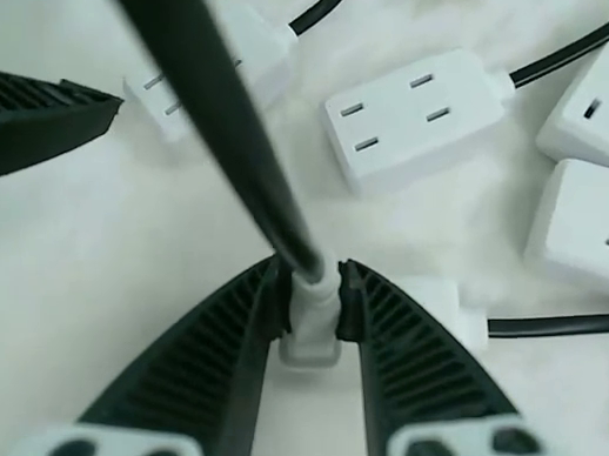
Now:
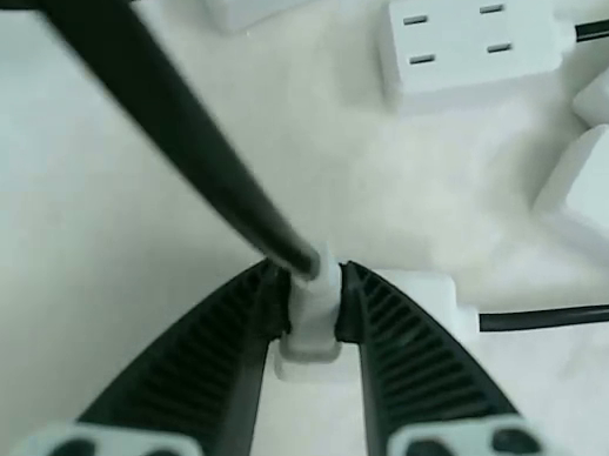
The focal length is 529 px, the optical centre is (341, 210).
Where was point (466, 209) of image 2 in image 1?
[455, 276]
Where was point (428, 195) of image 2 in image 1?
[413, 270]
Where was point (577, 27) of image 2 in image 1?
[512, 75]
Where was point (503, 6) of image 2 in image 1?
[432, 75]
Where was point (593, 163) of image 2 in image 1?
[564, 200]
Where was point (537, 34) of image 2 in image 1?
[472, 92]
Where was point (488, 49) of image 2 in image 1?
[428, 118]
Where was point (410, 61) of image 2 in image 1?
[356, 148]
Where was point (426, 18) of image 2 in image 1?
[362, 105]
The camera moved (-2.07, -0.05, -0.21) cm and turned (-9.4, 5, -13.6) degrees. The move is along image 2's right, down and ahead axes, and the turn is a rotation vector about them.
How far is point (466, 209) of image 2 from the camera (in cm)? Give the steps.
Same point in image 1: (455, 276)
Lens distortion: small
With the camera's turn undone = (455, 276) rotated by (9.4, -5, 13.6) degrees = (399, 208)
Shift in x = 399 - 466 = -67 px
Pixels from centre = 399 - 341 = 58 px
Depth = (focal length * move right - pixels from centre * move ahead) / shift = (529 * (-2.07) - 58 * (-0.21)) / (-67) = (-1095.03 - (-12.18)) / (-67) = -1082.85 / (-67) = 16.2 cm
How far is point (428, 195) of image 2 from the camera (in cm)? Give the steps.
Same point in image 1: (413, 270)
Lens distortion: small
With the camera's turn undone = (413, 270) rotated by (9.4, -5, 13.6) degrees = (361, 193)
Shift in x = 361 - 428 = -67 px
Pixels from centre = 361 - 341 = 20 px
Depth = (focal length * move right - pixels from centre * move ahead) / shift = (529 * (-2.07) - 20 * (-0.21)) / (-67) = (-1095.03 - (-4.2)) / (-67) = -1090.83 / (-67) = 16.3 cm
